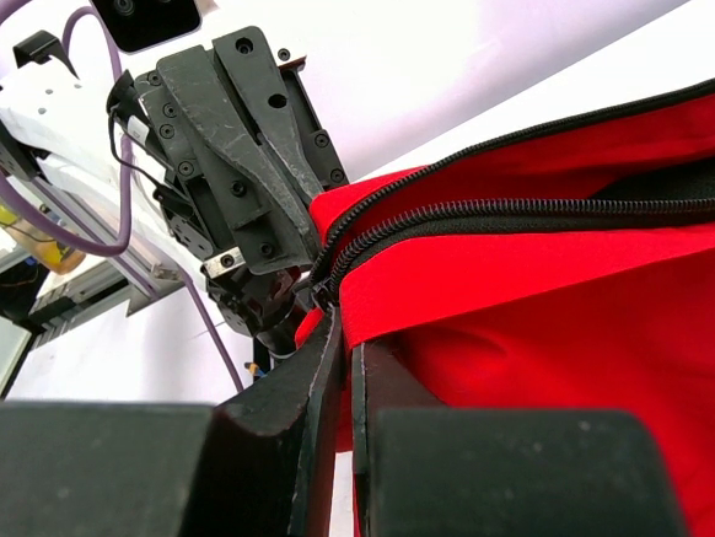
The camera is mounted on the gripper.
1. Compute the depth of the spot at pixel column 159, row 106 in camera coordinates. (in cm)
about 21.3 cm
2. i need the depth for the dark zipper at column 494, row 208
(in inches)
about 5.0 in
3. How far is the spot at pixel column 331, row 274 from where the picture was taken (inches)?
about 5.5 in
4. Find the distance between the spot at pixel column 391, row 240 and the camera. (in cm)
about 13.0 cm
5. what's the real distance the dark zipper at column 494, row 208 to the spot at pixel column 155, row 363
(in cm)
about 65.3 cm
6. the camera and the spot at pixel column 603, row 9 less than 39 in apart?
yes
